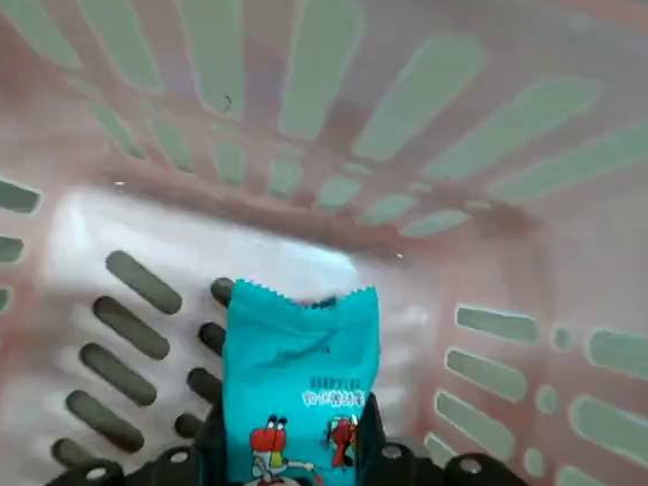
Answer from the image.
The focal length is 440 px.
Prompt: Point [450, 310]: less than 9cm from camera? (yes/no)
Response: No.

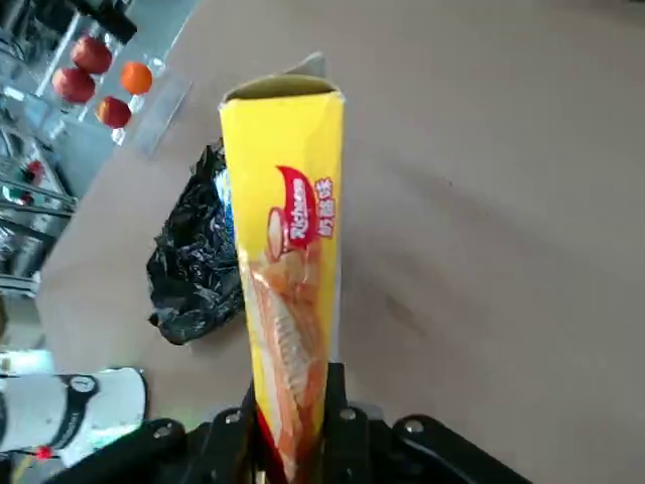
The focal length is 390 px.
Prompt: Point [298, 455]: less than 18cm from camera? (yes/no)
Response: Yes.

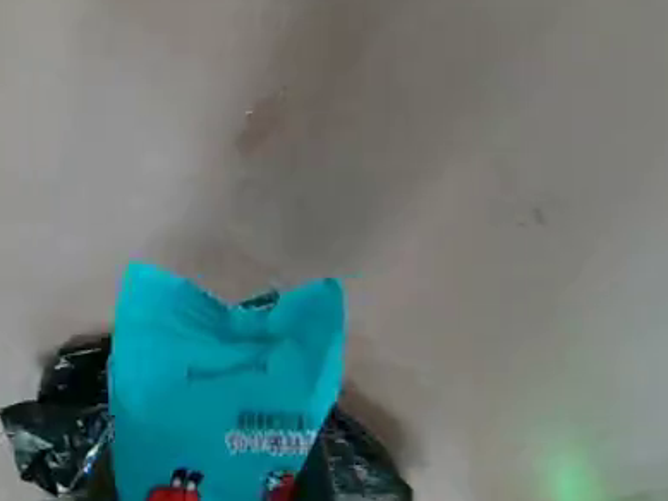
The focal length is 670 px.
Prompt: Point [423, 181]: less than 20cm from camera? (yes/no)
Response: No.

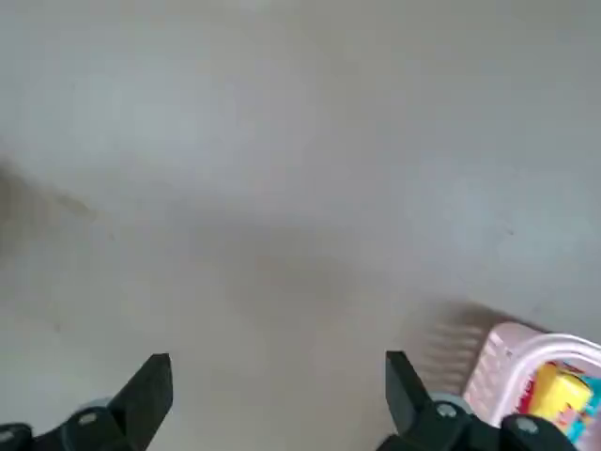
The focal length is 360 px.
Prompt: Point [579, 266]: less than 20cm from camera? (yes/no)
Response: No.

